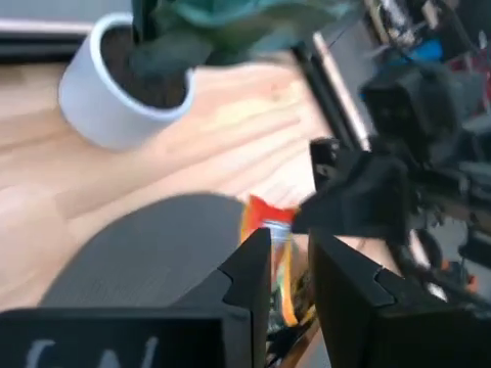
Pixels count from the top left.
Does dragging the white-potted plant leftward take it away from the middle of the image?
yes

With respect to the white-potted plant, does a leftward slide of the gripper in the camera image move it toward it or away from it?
toward it

